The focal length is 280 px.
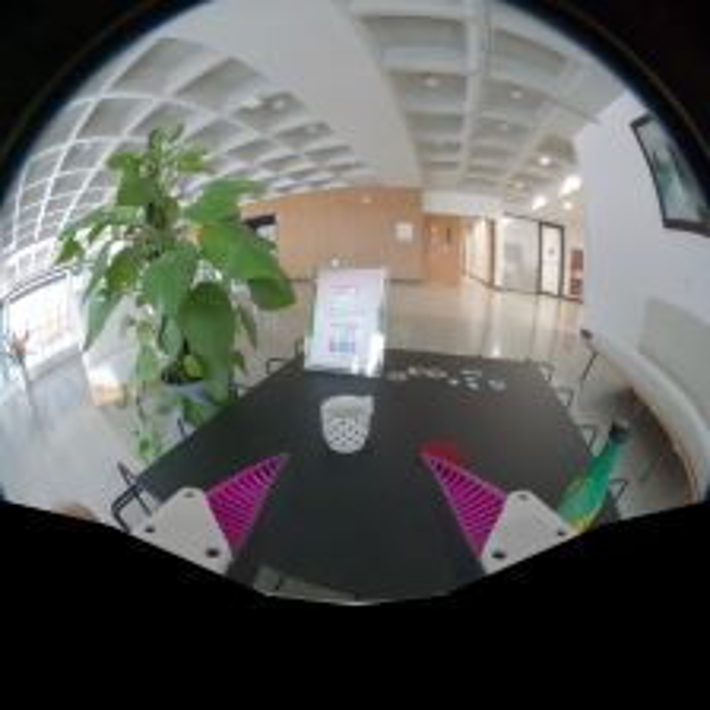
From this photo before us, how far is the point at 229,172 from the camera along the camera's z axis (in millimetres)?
4686

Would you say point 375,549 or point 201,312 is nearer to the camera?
point 375,549

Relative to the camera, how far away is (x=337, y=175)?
223.84 inches

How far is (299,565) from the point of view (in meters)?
0.262

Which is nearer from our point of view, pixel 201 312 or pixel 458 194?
pixel 201 312

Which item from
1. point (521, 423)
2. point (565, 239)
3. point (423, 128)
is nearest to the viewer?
point (521, 423)

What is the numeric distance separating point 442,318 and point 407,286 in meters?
2.987

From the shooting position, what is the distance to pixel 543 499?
0.331m

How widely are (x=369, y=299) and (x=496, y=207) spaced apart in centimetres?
730.7

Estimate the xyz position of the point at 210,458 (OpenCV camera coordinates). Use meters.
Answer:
(-0.273, 0.196, 0.447)

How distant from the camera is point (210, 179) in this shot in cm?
483.6

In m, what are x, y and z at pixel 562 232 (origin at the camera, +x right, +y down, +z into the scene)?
(5.586, -3.264, 5.284)

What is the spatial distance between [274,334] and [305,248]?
4598mm

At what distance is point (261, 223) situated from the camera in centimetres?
729.1

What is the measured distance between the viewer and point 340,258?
279.69 inches

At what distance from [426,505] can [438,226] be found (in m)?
7.419

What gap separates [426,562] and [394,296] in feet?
17.924

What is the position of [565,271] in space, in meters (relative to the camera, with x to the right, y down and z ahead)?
(5.602, -2.213, 5.499)

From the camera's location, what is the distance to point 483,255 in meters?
6.484

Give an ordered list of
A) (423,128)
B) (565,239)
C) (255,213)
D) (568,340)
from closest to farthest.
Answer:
(568,340)
(423,128)
(565,239)
(255,213)

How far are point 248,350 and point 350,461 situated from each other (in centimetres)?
271.5

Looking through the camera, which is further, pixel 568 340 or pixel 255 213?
pixel 255 213

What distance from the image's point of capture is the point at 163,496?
12.88 inches
